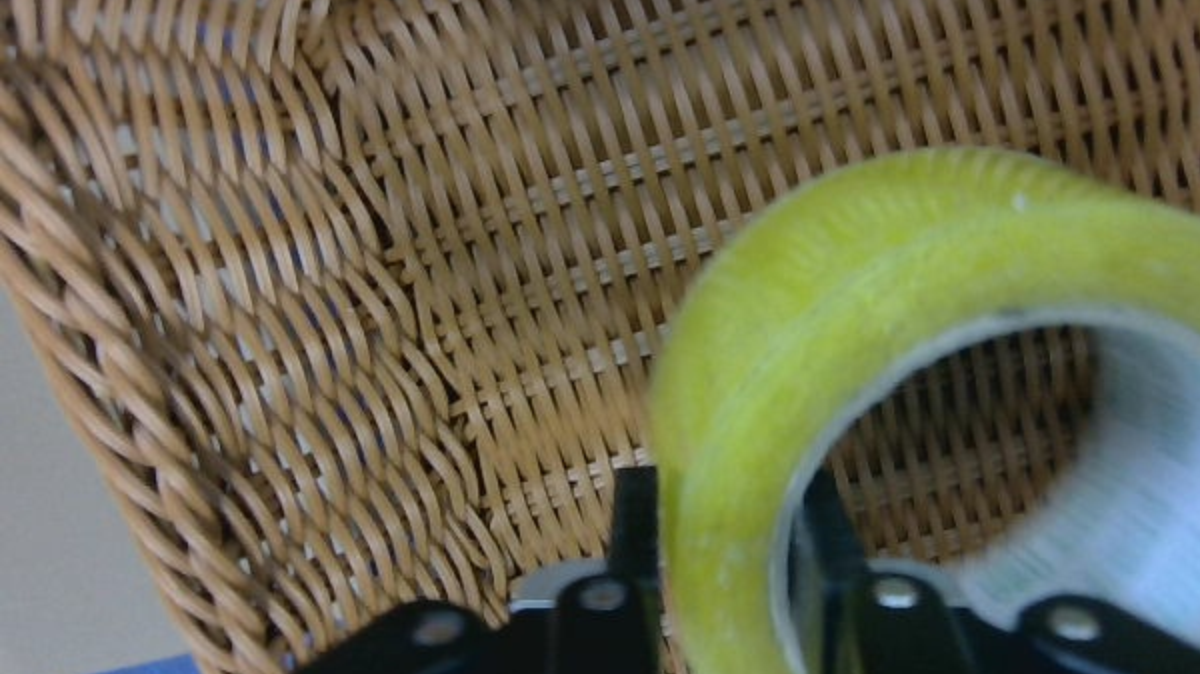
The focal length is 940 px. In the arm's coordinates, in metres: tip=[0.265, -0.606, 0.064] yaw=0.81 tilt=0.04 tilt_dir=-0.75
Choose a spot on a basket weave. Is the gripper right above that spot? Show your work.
Basket weave: at (503, 183)
Where the gripper would land: (723, 525)
Offset right in the picture ≈ -0.048 m
Offset up in the picture ≈ 0.050 m
Picture right, in the arm's axes = (cos(yaw), sin(yaw)) = (cos(0.81), sin(0.81)) = (0.689, 0.724)
Picture up, in the arm's axes = (-sin(yaw), cos(yaw)) = (-0.724, 0.689)
Move = offset right × picture right + offset up × picture up = -0.048 × (0.689, 0.724) + 0.050 × (-0.724, 0.689) = (-0.069, 0.000) m
Target = tip + move = (0.265, -0.606) + (-0.069, 0.000) = (0.196, -0.606) m
Distance to move = √((-0.069)² + 0.000²) = 0.069 m
Lined up (within 0.02 m)? 0.069 ≥ 0.02, so no
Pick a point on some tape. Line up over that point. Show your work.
Tape: at (901, 251)
Where the gripper would land: (723, 525)
Offset right in the picture ≈ 0.027 m
Offset up in the picture ≈ 0.047 m
Picture right, in the arm's axes = (cos(yaw), sin(yaw)) = (cos(0.81), sin(0.81)) = (0.689, 0.724)
Picture up, in the arm's axes = (-sin(yaw), cos(yaw)) = (-0.724, 0.689)
Move = offset right × picture right + offset up × picture up = 0.027 × (0.689, 0.724) + 0.047 × (-0.724, 0.689) = (-0.015, 0.052) m
Target = tip + move = (0.265, -0.606) + (-0.015, 0.052) = (0.250, -0.554) m
Distance to move = √((-0.015)² + 0.052²) = 0.054 m
Lined up to begin with (within 0.02 m)? 0.054 ≥ 0.02, so no
